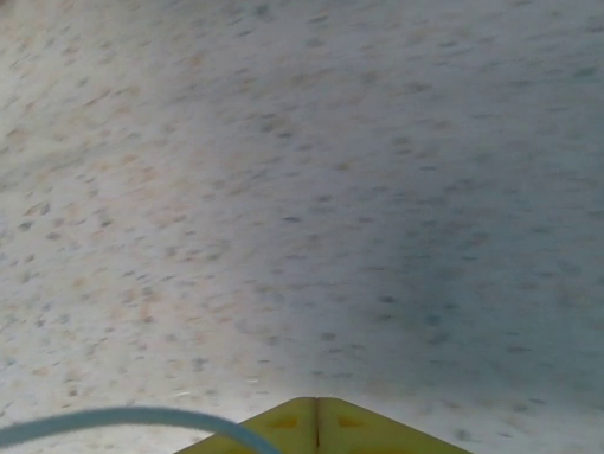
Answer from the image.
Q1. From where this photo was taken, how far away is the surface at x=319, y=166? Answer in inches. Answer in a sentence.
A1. The estimated depth of the surface at x=319, y=166 from the camera is 5.7 inches.

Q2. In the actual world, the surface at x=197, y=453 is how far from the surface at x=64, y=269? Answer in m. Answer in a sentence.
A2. The real-world distance between the surface at x=197, y=453 and the surface at x=64, y=269 is approximately 0.115 metres.

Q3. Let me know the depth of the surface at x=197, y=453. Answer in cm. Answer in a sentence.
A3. From the lens, the surface at x=197, y=453 is about 6.8 centimetres away.

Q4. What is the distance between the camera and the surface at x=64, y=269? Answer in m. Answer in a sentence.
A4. In camera coordinates, the surface at x=64, y=269 has a depth of 0.160 metres.

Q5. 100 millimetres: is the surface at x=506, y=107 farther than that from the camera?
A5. Yes

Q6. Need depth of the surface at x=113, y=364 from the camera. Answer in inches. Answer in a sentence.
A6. The distance between the lens and the surface at x=113, y=364 is 6.0 inches.

